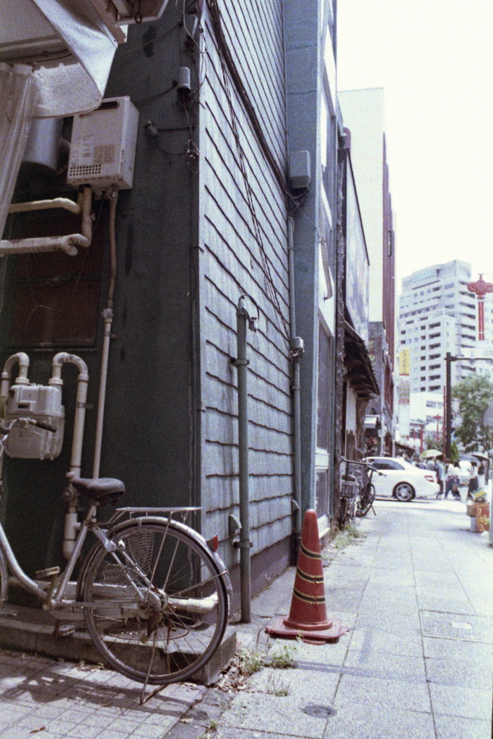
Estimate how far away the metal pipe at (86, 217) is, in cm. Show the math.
Edges: (87, 187), (87, 246)
Real size: about 39.9 cm
Apparent size = 246 - 187 = 59 px
Focal length: about 630 px
Depth = focal length * real size / apparent size = 630 * 39.9 / 59 = 426.1 cm
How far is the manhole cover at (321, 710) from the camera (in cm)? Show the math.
Edges: (301, 708), (335, 713)
Real size: about 17.2 cm
Apparent size = sqrt((335 - 301)^2 + (713 - 708)^2) = 34 px
Depth = focal length * real size / apparent size = 630 * 17.2 / 34 = 318.7 cm
